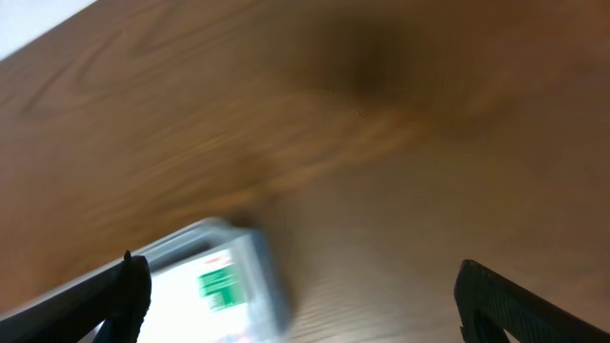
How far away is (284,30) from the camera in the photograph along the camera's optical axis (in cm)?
34.2

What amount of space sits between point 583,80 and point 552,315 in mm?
298

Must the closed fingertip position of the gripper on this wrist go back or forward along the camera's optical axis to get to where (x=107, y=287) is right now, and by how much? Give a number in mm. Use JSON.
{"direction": "back", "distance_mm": 17}

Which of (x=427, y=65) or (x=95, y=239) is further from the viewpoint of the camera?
(x=95, y=239)

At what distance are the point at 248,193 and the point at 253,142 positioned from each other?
0.183 feet

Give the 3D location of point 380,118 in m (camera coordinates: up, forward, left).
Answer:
(0.051, 0.304, -0.077)

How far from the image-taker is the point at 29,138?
1.380 ft

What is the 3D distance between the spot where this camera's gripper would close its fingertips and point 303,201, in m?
0.22

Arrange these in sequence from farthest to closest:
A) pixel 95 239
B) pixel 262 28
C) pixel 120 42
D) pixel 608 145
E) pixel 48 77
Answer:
pixel 48 77, pixel 120 42, pixel 95 239, pixel 262 28, pixel 608 145

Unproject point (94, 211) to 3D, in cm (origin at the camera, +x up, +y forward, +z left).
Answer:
(-5.1, 38.0, 25.7)

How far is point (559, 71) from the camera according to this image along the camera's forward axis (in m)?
0.27

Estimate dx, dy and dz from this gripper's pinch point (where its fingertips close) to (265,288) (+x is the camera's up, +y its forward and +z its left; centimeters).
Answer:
(-7.6, 19.4, 3.4)

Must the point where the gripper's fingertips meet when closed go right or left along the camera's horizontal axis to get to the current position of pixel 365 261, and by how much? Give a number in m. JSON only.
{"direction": "right", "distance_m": 0.060}

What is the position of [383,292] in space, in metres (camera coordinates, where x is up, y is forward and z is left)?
(-0.114, 0.286, -0.076)

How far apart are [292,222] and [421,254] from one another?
12.6 cm

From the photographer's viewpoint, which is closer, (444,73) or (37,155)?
(444,73)

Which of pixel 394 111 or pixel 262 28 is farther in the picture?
pixel 262 28

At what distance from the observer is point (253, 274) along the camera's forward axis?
283 mm

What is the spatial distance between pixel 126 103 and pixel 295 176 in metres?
0.24

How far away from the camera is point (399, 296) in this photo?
28.2 centimetres

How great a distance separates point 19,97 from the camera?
434 mm

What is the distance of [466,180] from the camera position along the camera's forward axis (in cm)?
27.9

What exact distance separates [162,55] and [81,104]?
0.13 meters

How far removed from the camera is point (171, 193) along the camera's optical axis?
1.164ft

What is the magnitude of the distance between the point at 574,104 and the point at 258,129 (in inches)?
11.46

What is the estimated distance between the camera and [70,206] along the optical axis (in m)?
0.39

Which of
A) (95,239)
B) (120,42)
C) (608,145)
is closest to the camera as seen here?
(608,145)
